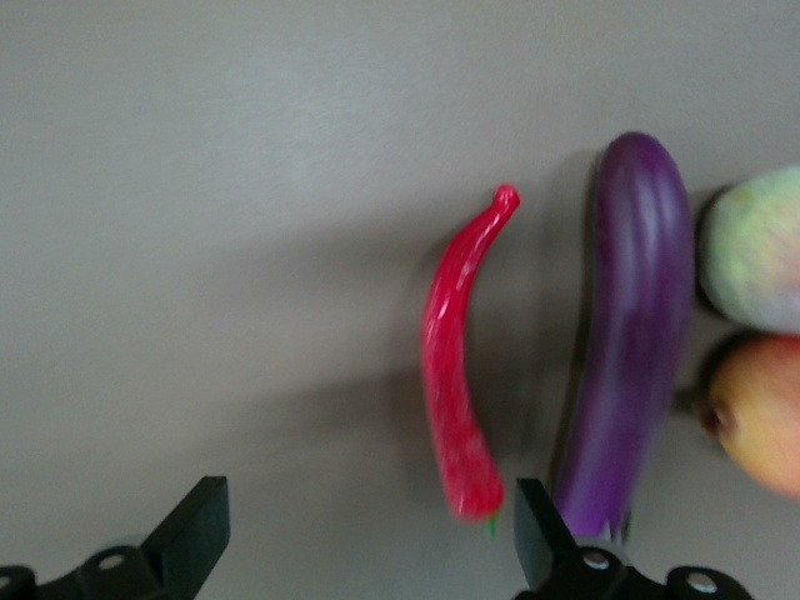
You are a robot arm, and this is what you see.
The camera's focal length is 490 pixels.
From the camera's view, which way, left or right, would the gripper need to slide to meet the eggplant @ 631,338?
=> right
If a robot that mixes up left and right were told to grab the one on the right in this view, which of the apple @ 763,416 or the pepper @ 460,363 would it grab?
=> the pepper
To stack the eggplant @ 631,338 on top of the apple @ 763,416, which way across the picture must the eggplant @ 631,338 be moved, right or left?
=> right
